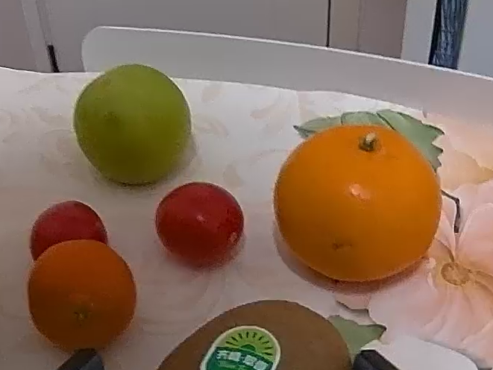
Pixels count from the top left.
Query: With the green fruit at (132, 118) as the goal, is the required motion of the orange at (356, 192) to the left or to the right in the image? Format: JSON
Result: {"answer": "left"}
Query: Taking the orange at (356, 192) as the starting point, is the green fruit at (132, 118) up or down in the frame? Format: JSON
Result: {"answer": "up"}
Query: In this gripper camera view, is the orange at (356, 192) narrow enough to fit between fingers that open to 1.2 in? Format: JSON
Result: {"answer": false}
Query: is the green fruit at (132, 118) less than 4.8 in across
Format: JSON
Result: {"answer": true}
